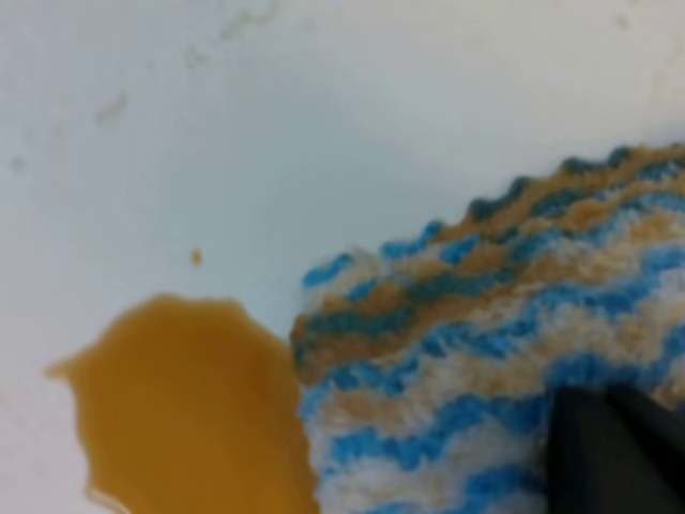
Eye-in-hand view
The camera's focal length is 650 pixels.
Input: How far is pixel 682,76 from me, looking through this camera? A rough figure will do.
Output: ~0.12 m.
